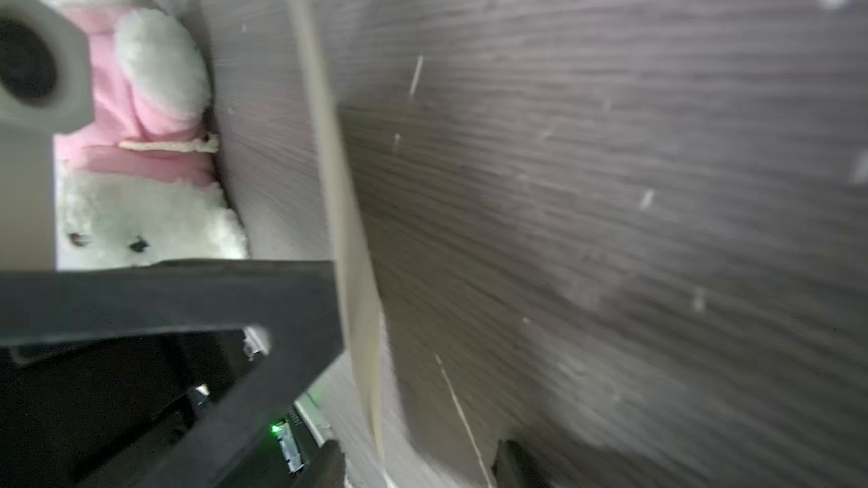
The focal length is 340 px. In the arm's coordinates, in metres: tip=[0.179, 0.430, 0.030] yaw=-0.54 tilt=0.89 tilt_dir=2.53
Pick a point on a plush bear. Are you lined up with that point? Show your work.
Plush bear: at (144, 211)
Going straight down, the gripper lands at: (467, 430)
Gap right in the picture: about -0.267 m
Gap up in the picture: about 0.016 m
Picture right, in the arm's axes = (cos(yaw), sin(yaw)) = (cos(-0.54), sin(-0.54)) = (0.858, -0.514)
Picture up, in the arm's axes = (-sin(yaw), cos(yaw)) = (0.514, 0.858)
Move = gap right * picture right + gap up * picture up = -0.267 * (0.858, -0.514) + 0.016 * (0.514, 0.858) = (-0.221, 0.151) m
Target = tip + move = (0.179, 0.430) + (-0.221, 0.151) = (-0.042, 0.581) m
Distance to move = sqrt((-0.221)^2 + 0.151^2) = 0.268 m
Lined up (within 0.02 m)? 0.268 >= 0.02, so no
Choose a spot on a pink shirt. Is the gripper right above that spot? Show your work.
Pink shirt: at (127, 117)
Going straight down, the gripper lands at: (467, 430)
Gap right in the picture: about -0.269 m
Gap up in the picture: about 0.075 m
Picture right, in the arm's axes = (cos(yaw), sin(yaw)) = (cos(-0.54), sin(-0.54)) = (0.858, -0.514)
Picture up, in the arm's axes = (-sin(yaw), cos(yaw)) = (0.514, 0.858)
Move = gap right * picture right + gap up * picture up = -0.269 * (0.858, -0.514) + 0.075 * (0.514, 0.858) = (-0.192, 0.203) m
Target = tip + move = (0.179, 0.430) + (-0.192, 0.203) = (-0.013, 0.633) m
Distance to move = sqrt((-0.192)^2 + 0.203^2) = 0.279 m
Lined up (within 0.02 m)? 0.279 >= 0.02, so no
